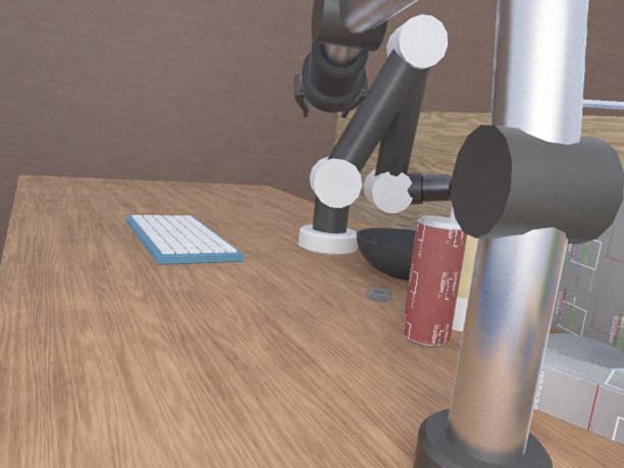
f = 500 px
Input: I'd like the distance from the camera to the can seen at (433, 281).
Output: 507 mm
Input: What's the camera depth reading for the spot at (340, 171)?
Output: 863 mm
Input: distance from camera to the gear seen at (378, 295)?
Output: 654 mm
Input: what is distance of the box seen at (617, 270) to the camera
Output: 533 mm
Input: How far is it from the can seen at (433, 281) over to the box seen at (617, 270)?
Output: 211 mm
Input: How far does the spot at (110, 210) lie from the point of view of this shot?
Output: 1089 mm
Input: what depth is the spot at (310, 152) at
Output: 2879 mm
